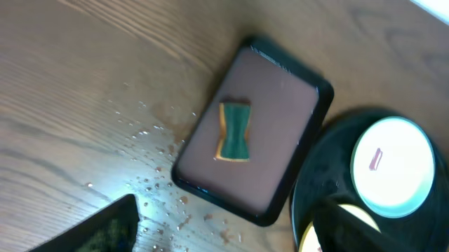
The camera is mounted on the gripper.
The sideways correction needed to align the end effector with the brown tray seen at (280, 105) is 9.9 centimetres right.
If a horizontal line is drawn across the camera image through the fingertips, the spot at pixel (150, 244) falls below it.
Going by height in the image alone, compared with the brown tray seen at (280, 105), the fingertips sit lower.
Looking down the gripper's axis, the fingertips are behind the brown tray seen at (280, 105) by 31.5 centimetres.
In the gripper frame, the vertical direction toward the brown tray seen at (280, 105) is down.
